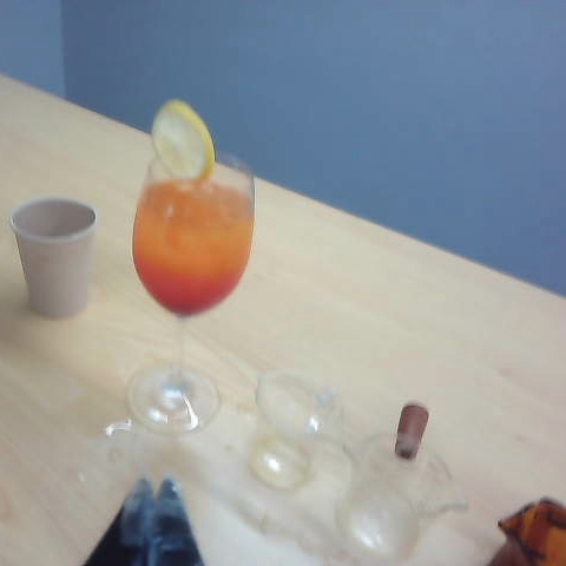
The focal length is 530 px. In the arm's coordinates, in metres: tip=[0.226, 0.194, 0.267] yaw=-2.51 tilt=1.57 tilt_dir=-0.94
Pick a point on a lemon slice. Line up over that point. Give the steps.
Lemon slice: pixel (183, 144)
Where the gripper would land: below the image
Gap right in the image: about -0.008 m
Gap up in the image: about 0.269 m
Image right, in the arm's axes = (cos(yaw), sin(yaw)) = (cos(-2.51), sin(-2.51)) = (-0.807, -0.590)
Image up, in the arm's axes = (-sin(yaw), cos(yaw)) = (0.590, -0.807)
Move = gap right * image right + gap up * image up = -0.008 * (-0.807, -0.590) + 0.269 * (0.590, -0.807) = (0.165, -0.212) m
New position = tip + move = (0.226, 0.194) + (0.165, -0.212) = (0.391, -0.018) m
Distance to move = sqrt(0.165^2 + (-0.212)^2) = 0.269 m
Lined up already (within 0.02 m)? 0.269 >= 0.02, so no
